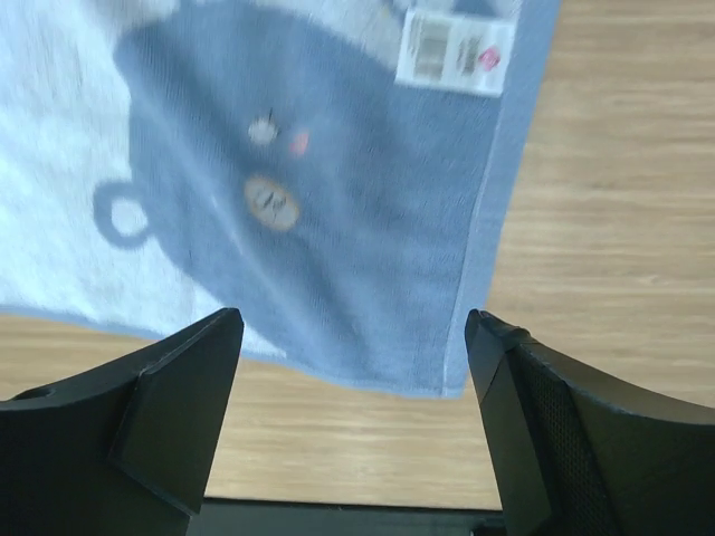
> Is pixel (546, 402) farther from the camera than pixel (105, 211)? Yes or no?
No.
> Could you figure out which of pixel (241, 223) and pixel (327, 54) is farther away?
Pixel (241, 223).
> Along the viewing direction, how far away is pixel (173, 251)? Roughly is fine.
About 24 centimeters.
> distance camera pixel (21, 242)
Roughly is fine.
About 24 centimeters.
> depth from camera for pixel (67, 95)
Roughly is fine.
About 22 centimeters.
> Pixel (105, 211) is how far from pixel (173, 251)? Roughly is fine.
About 4 centimeters.
